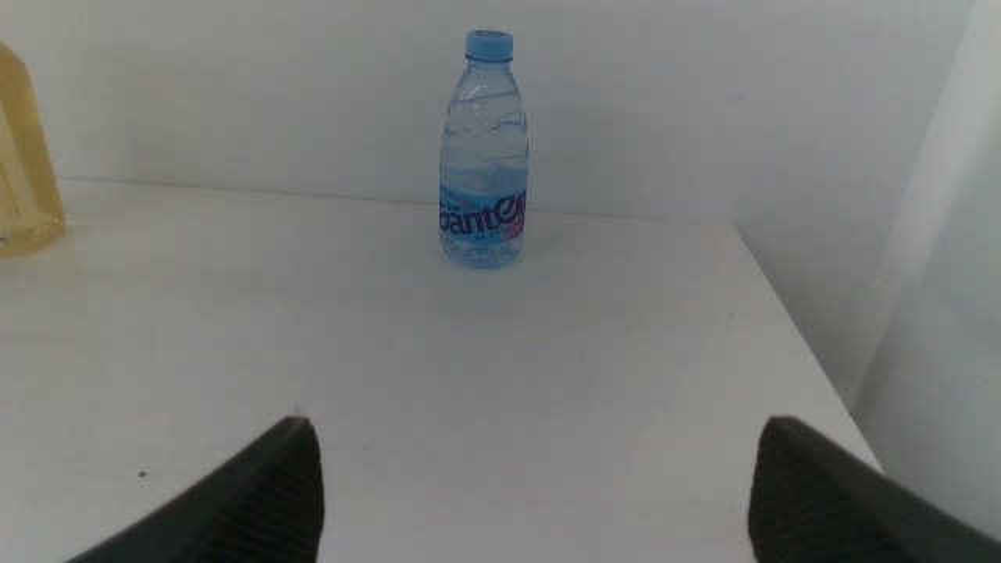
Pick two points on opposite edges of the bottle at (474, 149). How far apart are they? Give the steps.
Actual size: about 6.2 cm
Opposite edges: (441, 149), (527, 149)
Size in the image = 527 - 441 = 86 px
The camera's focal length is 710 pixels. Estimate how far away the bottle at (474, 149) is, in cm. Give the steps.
Distance = focal length * actual size / size in the image = 710 * 6.2 / 86 = 51.2 cm
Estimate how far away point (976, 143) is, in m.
0.55
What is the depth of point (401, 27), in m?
0.57
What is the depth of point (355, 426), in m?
0.37
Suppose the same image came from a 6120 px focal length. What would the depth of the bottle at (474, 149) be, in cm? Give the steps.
Distance = focal length * actual size / size in the image = 6120 * 6.2 / 86 = 441.2 cm
